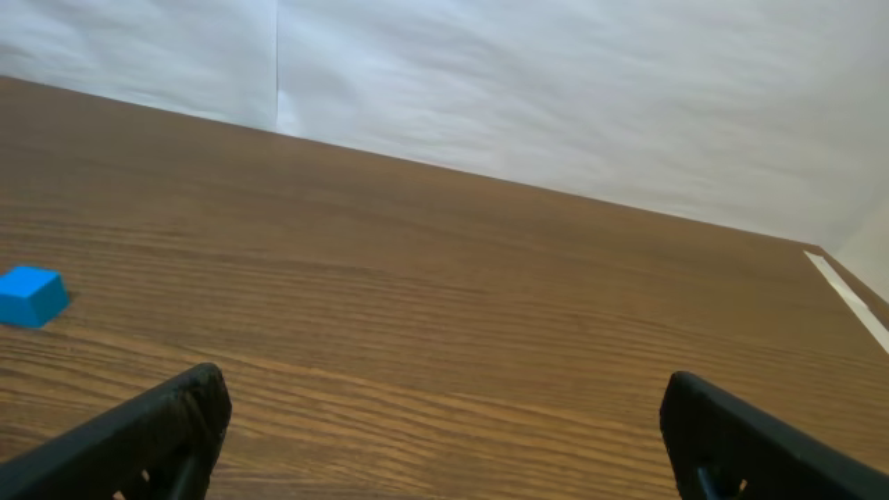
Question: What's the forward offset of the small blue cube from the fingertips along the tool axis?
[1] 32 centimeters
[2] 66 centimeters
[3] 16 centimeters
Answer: [3] 16 centimeters

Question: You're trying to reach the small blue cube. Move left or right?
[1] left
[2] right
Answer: [1] left

